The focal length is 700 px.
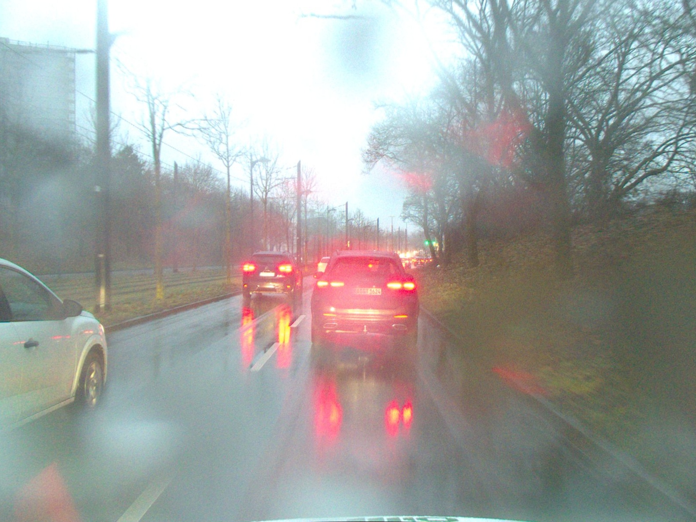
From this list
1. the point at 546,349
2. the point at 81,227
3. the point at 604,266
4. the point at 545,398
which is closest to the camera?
the point at 545,398

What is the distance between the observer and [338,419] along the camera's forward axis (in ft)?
36.0

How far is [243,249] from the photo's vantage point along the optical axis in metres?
23.9

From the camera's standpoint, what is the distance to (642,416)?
19.6ft

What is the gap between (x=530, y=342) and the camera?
415 inches

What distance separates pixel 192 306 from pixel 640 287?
1263 cm

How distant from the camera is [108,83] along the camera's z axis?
1586 cm

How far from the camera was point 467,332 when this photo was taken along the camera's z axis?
13.2 meters

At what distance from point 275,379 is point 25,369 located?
5.87 meters

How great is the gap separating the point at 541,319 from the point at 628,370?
4.76 metres

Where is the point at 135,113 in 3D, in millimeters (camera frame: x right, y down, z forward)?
(-6116, -4027, 20319)

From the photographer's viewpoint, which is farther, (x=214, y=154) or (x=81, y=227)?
(x=81, y=227)

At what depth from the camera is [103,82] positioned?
15804 millimetres

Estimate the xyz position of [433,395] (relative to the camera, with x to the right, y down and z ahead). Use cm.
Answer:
(135, 201, 1098)

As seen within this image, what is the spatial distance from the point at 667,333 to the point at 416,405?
406cm

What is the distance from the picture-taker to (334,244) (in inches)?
443

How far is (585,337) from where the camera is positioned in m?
9.95

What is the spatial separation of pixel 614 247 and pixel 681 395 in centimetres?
787

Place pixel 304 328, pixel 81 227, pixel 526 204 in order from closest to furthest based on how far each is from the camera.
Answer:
pixel 304 328
pixel 526 204
pixel 81 227

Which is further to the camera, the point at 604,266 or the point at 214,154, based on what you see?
the point at 214,154

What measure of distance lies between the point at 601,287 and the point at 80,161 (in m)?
34.5

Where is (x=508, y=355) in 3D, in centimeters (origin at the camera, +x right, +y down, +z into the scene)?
(229, 128, 997)

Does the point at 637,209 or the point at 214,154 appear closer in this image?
the point at 637,209
